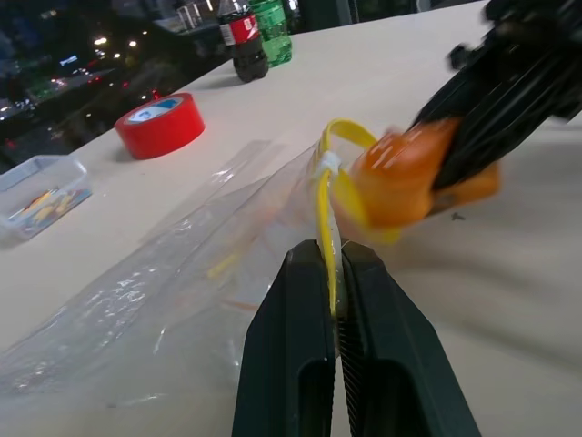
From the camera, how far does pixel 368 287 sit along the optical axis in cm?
7.0

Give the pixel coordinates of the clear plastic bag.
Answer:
[183, 273]

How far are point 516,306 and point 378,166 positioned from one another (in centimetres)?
8.8

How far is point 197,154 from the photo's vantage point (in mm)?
412

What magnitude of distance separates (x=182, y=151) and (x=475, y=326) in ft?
1.243

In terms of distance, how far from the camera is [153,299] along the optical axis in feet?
0.729

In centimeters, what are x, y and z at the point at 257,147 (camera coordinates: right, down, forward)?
(-3.5, -7.9, 37.6)

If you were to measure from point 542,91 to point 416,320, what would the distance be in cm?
13.0

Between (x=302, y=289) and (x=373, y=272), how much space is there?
1.6 centimetres

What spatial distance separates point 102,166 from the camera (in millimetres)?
475

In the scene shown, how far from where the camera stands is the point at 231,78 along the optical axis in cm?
65.1

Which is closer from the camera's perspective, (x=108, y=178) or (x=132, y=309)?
(x=132, y=309)

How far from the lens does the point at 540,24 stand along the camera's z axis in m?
0.141

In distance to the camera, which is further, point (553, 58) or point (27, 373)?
point (27, 373)

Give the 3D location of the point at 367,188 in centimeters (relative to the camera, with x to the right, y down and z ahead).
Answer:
(3.2, -1.3, 14.5)

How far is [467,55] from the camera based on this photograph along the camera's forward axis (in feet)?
0.555

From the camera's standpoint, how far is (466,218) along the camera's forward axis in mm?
202

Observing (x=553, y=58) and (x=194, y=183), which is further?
(x=194, y=183)
